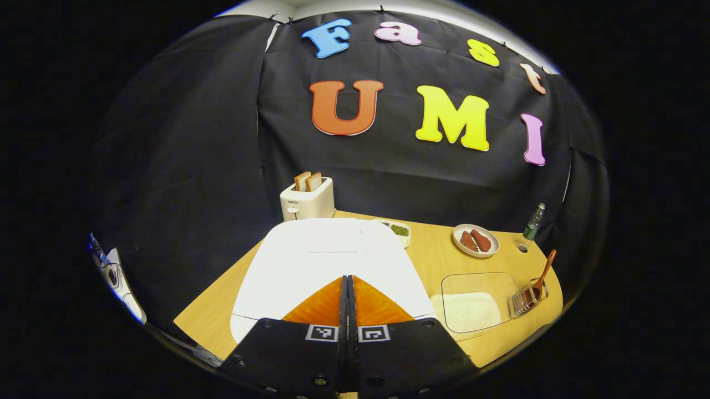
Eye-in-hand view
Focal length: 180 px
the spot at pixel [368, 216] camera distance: 29.3 in
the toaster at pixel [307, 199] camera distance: 18.6 in
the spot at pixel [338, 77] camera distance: 22.1 in
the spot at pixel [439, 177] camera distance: 26.3 in
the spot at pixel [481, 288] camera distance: 12.5 in
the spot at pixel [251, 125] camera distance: 24.1 in
